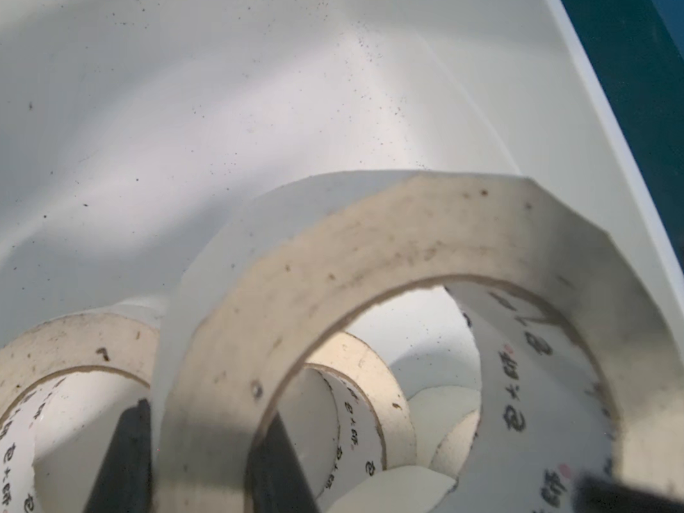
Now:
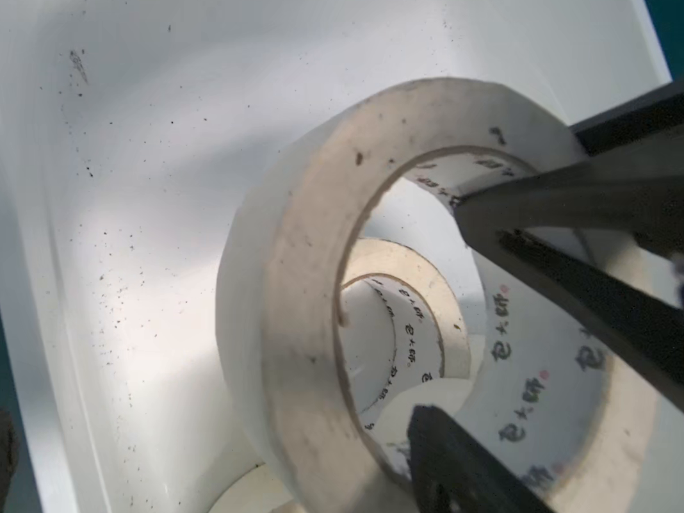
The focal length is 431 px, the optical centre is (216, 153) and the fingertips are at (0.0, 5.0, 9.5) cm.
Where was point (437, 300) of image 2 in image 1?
[369, 379]
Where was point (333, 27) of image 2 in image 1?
[231, 69]
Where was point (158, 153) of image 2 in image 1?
[31, 256]
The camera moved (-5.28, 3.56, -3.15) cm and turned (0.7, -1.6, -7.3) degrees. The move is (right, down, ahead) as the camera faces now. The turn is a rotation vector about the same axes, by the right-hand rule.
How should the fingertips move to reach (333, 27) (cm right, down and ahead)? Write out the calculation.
Same point in image 1: (231, 69)
Lens distortion: small
Corrected for the turn = (231, 69) rotated by (-0.7, 1.6, 7.3) degrees = (253, 78)
Parallax in x = 253 - 333 = -80 px
Pixels from centre = 253 - 216 = 37 px
Depth = (focal length * move right - pixels from centre * move ahead) / parallax = (431 * (-5.28) - 37 * (-3.15)) / (-80) = (-2275.68 - (-116.55)) / (-80) = -2159.13 / (-80) = 27.0 cm
Right of the camera ≈ 7.4 cm
Down from the camera ≈ -7.4 cm
From the fingertips = (right, down, depth) - fingertips = (7.4, -7.4, 27.0) - (0.0, 5.0, 9.5) = (7.4, -12.4, 17.5) cm
Is that point where the fingertips would close? no
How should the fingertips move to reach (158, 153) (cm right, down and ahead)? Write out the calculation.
Same point in image 1: (31, 256)
Lens distortion: small
Corrected for the turn = (31, 256) rotated by (-0.7, 1.6, 7.3) degrees = (33, 237)
Parallax in x = 33 - 158 = -125 px
Pixels from centre = 33 - 216 = -183 px
Depth = (focal length * move right - pixels from centre * move ahead) / parallax = (431 * (-5.28) - (-183) * (-3.15)) / (-125) = (-2275.68 - 576.45) / (-125) = -2852.13 / (-125) = 22.8 cm
Right of the camera = (x - centre x) * depth / focal length = (158 - 216) * 22.8 / 431 = -3.1 cm
Down from the camera = (y - centre y) * depth / focal length = (153 - 153) * 22.8 / 431 = 0.0 cm
From the fingertips = (right, down, depth) - fingertips = (-3.1, 0.0, 22.8) - (0.0, 5.0, 9.5) = (-3.1, -5.0, 13.3) cm
Is that point where the fingertips would close? no
